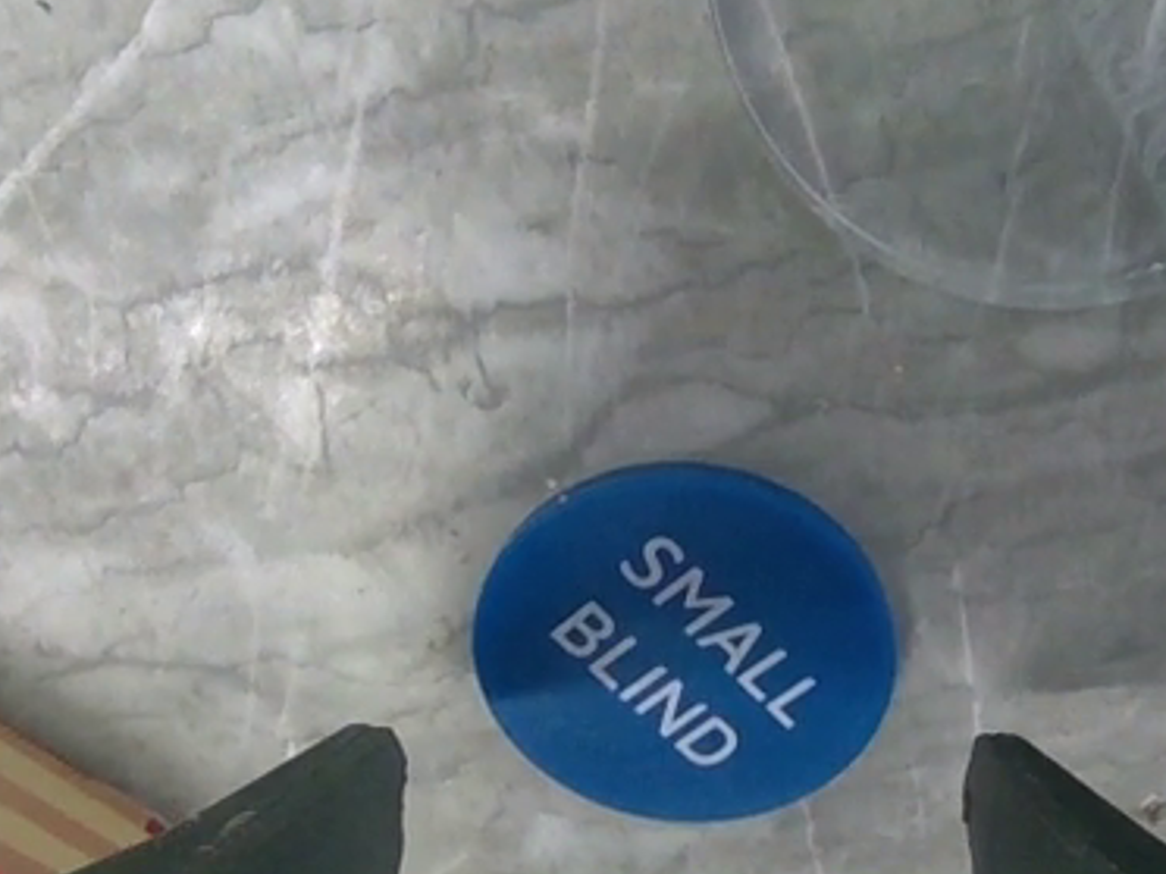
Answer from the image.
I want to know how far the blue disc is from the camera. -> 0.155 meters
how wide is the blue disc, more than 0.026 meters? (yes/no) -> Yes
